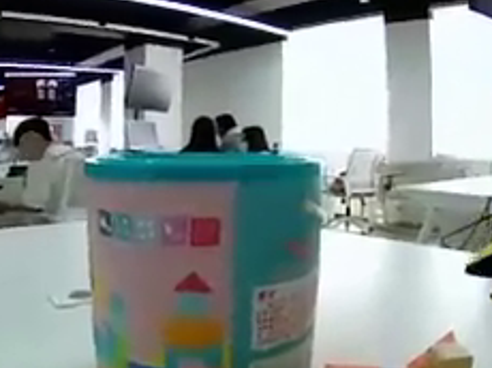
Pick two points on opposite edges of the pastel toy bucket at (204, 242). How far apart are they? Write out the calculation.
Actual size ≈ 16.8 cm
Edges: (95, 292), (315, 292)
Size in pixels = 315 − 95 = 220 px
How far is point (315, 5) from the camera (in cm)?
534.4
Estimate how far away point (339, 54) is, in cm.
541.4
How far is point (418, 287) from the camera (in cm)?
64.3
